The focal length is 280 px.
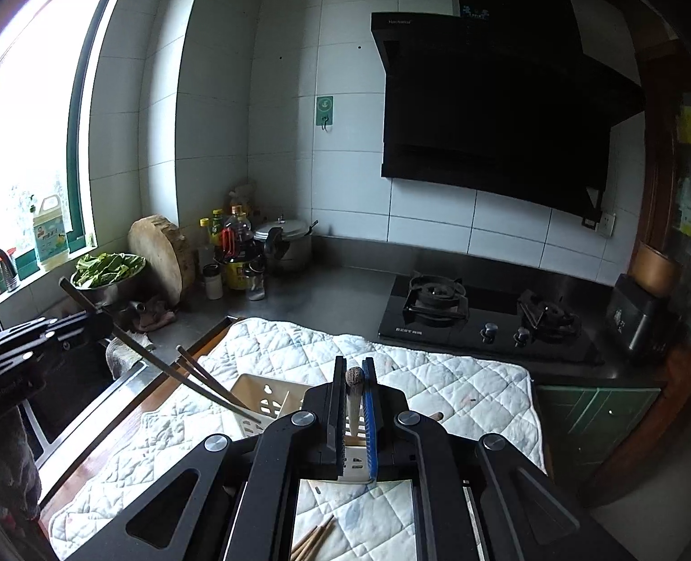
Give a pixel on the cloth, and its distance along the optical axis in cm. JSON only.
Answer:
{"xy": [442, 377], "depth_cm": 53.2}

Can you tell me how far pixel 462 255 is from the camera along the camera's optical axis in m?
1.012

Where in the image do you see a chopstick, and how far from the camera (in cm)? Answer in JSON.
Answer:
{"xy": [354, 395], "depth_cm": 10.7}

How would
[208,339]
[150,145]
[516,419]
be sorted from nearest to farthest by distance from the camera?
[516,419]
[208,339]
[150,145]

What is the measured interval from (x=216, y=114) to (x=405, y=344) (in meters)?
1.066

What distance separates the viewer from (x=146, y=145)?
0.757 m

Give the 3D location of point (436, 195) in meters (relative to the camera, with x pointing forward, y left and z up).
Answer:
(0.981, -0.342, 0.323)

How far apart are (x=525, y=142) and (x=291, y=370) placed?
1.004 m

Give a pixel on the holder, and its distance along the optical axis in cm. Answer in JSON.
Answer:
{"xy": [261, 395], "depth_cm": 34.4}

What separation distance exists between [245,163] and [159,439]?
1.127m

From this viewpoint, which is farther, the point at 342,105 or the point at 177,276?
the point at 342,105

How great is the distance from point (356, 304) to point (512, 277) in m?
0.648

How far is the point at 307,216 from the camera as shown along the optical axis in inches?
45.84

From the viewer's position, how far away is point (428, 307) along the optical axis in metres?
0.824

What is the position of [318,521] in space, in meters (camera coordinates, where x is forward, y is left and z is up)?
(0.261, 0.037, -0.315)

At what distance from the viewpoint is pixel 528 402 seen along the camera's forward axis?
44.2 cm

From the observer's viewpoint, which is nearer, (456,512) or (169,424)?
(456,512)

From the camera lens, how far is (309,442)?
0.071 metres

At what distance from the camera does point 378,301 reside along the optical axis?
2.910 ft

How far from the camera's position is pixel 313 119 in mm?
991
